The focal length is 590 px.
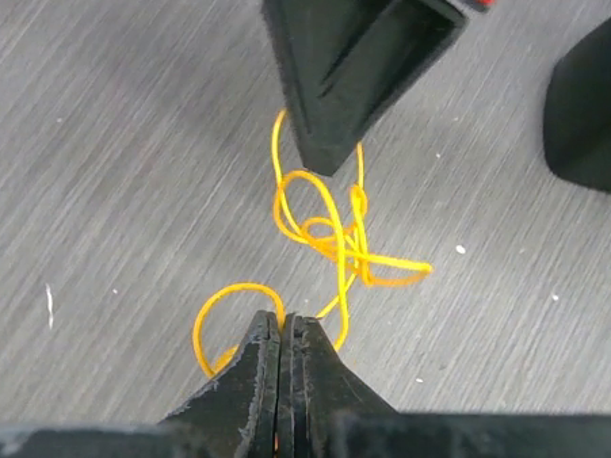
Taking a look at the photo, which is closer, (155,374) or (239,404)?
(239,404)

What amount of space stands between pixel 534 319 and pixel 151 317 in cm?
22.3

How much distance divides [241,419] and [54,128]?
12.78 inches

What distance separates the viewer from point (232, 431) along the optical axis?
2.91 inches

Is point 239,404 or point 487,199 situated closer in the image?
point 239,404

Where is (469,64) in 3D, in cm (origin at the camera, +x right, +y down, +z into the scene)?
(10.4, -10.4, 37.7)

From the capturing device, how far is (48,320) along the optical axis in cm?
33.0

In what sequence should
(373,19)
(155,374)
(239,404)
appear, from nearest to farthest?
1. (239,404)
2. (373,19)
3. (155,374)

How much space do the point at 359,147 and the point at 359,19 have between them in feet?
0.549

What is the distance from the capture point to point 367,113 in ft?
0.717

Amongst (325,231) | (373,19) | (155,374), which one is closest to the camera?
(373,19)

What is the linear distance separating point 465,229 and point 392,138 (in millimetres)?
71

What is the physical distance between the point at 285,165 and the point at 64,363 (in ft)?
0.562

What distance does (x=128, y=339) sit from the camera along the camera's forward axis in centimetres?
33.0

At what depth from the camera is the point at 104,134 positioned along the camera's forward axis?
0.357 meters

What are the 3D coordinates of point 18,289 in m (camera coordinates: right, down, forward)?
(-0.166, 0.035, 0.333)

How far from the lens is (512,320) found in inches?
13.42

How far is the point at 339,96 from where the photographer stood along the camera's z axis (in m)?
0.212

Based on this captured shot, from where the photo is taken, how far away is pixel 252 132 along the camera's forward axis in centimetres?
36.1

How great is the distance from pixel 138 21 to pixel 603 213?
313 mm

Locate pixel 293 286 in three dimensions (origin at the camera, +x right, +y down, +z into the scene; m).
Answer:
(-0.007, 0.034, 0.340)

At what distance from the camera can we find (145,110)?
1.185ft

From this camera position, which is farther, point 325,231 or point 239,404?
point 325,231
